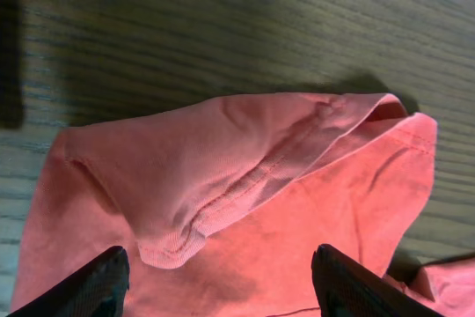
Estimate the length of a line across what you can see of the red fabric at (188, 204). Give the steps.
True size ≈ 19.7 cm
Opposite edges: (32, 204), (423, 204)
Size in pixels = 423 - 32 = 391 px
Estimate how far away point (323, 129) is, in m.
0.137
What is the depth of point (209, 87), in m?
0.134
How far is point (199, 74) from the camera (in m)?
0.131
